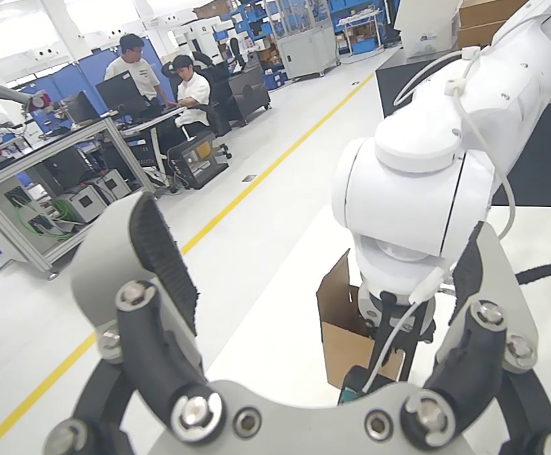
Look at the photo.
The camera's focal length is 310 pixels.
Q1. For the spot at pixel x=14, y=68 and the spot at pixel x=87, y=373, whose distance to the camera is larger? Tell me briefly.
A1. The spot at pixel x=14, y=68, I'd say.

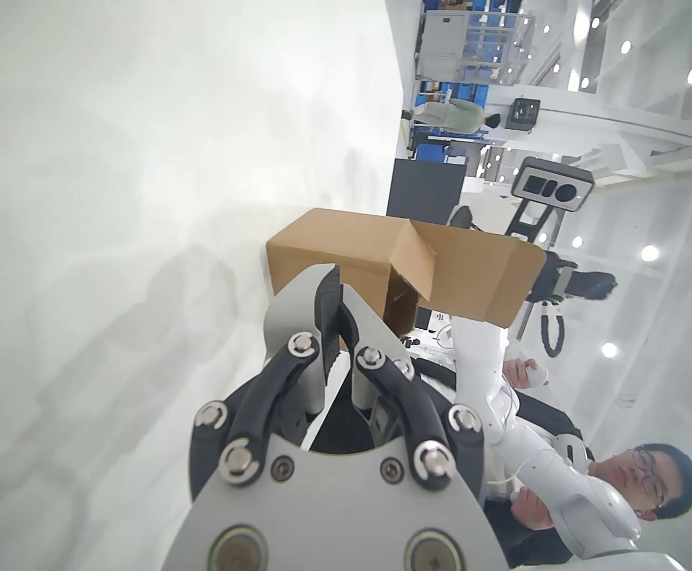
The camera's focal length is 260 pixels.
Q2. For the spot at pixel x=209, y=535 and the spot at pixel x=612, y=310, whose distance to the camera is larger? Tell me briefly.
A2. The spot at pixel x=612, y=310, I'd say.

